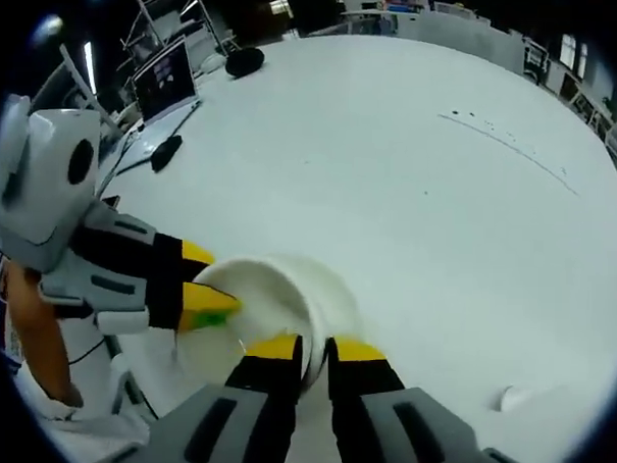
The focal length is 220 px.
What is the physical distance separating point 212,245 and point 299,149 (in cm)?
17.0

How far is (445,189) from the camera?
0.201 metres

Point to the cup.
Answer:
[264, 305]

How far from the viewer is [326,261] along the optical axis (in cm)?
19.6

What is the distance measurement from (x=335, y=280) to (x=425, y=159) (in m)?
0.184

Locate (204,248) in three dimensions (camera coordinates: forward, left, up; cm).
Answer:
(24.2, 12.8, -2.0)

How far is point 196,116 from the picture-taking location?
18.90 inches

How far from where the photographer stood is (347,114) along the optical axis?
11.81 inches

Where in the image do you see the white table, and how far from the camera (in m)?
(442, 193), 0.200 m

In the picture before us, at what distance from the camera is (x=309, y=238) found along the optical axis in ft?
0.698

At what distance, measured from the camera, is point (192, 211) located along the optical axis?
280mm

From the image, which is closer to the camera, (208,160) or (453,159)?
(453,159)

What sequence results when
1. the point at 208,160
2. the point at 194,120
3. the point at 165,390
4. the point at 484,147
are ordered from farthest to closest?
the point at 194,120 → the point at 208,160 → the point at 484,147 → the point at 165,390

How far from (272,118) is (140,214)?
0.316 metres

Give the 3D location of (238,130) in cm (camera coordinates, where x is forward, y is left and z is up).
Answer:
(35.8, 13.3, 19.1)

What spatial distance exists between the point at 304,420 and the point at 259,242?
0.596ft

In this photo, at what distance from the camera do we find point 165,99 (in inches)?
20.49

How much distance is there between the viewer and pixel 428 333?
143mm

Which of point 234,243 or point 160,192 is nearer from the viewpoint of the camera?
point 234,243
